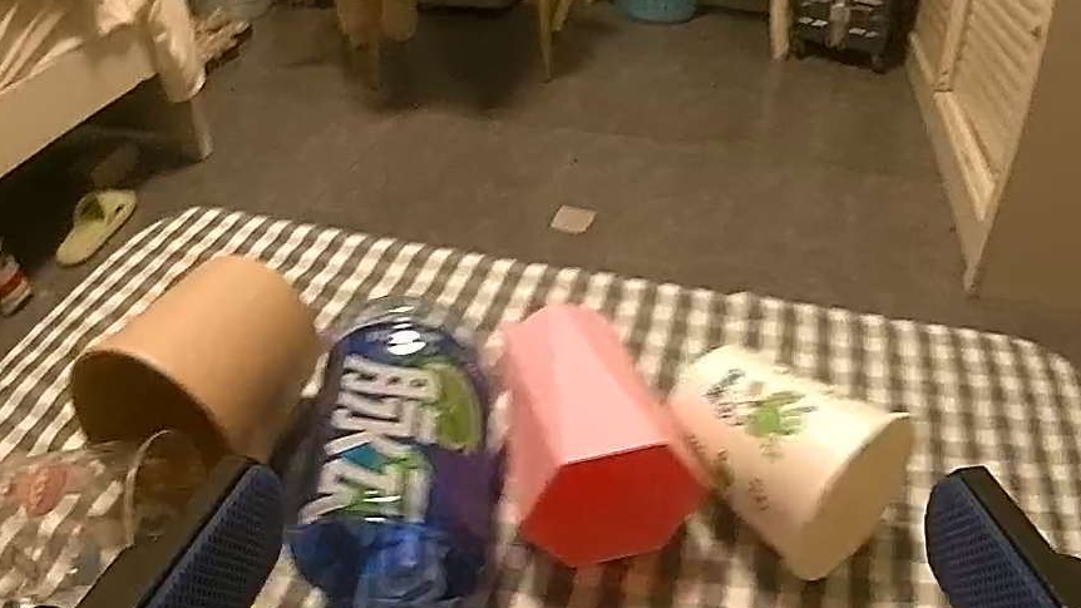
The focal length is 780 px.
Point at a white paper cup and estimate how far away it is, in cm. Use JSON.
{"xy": [791, 448], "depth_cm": 25.0}
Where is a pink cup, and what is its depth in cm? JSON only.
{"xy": [591, 454], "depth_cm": 24.2}
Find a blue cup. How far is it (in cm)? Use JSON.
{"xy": [396, 466], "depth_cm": 22.9}
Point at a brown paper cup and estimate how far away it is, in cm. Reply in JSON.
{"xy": [196, 360], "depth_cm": 24.4}
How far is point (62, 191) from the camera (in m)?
1.433
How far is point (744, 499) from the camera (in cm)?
25.9
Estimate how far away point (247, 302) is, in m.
0.285
